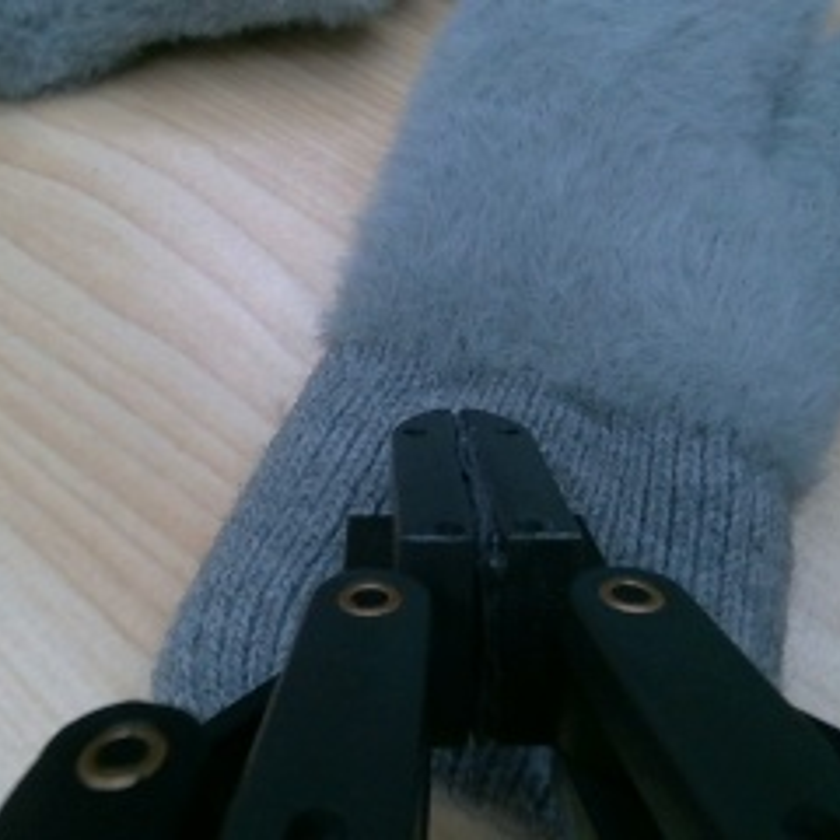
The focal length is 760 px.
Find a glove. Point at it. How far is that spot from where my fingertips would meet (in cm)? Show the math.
Where the fingertips would meet: pixel (451, 464), depth: about 11.2 cm
Glove: pixel (635, 222), depth: about 15.4 cm
Forward = object depth - fingertip depth = 15.4 - 11.2 = 4.2 cm
Right of the fingertips: about 4.1 cm
Down from the fingertips: about -4.7 cm
Straight-line distance = sqrt(forward^2 + right^2 + down^2) = sqrt(4.2^2 + 4.1^2 + (-4.7)^2) = 7.5 cm
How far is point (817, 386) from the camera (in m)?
0.125
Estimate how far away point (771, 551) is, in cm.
10.7
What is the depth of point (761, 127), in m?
0.164
